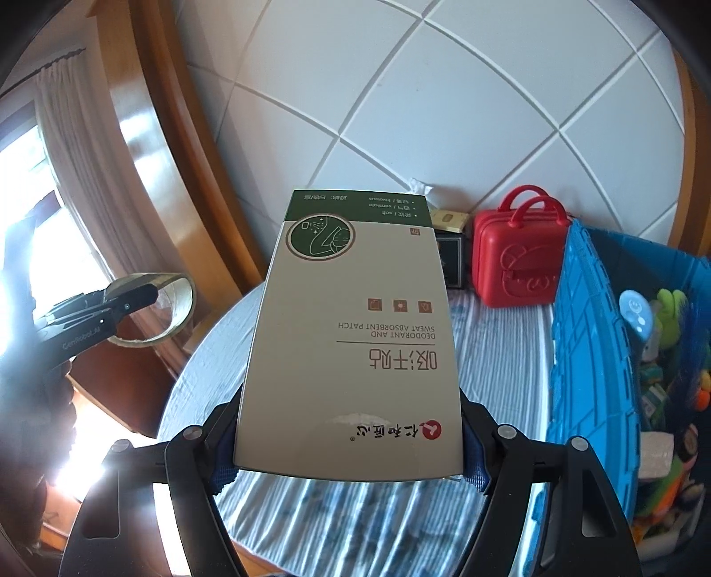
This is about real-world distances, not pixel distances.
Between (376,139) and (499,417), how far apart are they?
0.730m

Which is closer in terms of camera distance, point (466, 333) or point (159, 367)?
point (466, 333)

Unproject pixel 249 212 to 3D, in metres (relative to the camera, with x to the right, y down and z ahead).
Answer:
(-0.396, -0.356, 0.979)

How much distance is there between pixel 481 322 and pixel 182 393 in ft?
2.845

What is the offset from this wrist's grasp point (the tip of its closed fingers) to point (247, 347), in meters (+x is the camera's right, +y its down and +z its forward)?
(-0.307, 0.094, 0.639)

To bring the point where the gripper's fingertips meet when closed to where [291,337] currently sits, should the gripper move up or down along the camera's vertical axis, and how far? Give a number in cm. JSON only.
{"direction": "up", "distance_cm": 2.5}

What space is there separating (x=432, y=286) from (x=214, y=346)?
2.814ft

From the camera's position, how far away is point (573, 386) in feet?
0.876

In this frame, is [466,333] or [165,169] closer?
[466,333]

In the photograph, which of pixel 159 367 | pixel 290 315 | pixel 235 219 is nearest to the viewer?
pixel 290 315

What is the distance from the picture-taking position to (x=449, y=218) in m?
0.665

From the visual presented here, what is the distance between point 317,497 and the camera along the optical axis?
416mm

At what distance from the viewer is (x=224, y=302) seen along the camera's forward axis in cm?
121.1

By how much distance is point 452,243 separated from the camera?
0.644 meters

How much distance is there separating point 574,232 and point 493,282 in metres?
0.248

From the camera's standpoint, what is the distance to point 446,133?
56.3 cm

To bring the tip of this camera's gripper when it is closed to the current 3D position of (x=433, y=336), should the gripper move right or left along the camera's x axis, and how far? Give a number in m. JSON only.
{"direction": "right", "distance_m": 0.029}

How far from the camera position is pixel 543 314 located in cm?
58.6

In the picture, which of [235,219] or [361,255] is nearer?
[361,255]

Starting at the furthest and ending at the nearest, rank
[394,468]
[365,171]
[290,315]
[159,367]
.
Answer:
1. [159,367]
2. [365,171]
3. [290,315]
4. [394,468]

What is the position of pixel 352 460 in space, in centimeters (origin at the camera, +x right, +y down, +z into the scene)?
(0.1, 4.7, 7.3)

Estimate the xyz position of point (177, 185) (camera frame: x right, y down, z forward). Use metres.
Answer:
(-0.633, -0.433, 0.788)

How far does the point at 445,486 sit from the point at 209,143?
1.128 metres

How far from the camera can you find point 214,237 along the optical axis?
93.8 centimetres

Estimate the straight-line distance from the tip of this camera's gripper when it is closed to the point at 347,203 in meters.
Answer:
0.088

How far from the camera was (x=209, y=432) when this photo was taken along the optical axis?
7.0 centimetres

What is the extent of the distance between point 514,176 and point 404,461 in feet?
2.443
